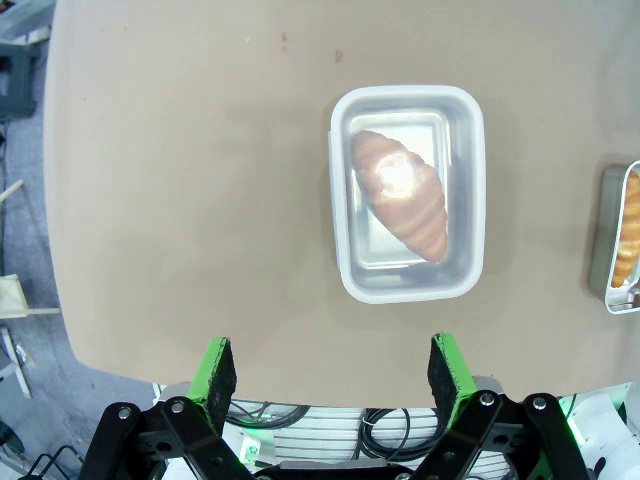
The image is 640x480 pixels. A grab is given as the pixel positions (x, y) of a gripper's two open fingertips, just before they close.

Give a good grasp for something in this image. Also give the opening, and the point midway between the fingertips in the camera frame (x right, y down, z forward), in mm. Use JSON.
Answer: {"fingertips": [[449, 217], [486, 217]], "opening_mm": 42, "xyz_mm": [154, -29, 354]}

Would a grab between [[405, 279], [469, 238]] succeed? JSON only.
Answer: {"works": false, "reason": "slips"}

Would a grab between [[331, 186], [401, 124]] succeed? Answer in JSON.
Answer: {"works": false, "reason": "slips"}

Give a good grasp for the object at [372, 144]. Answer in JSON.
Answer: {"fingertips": [[371, 225], [437, 160]]}

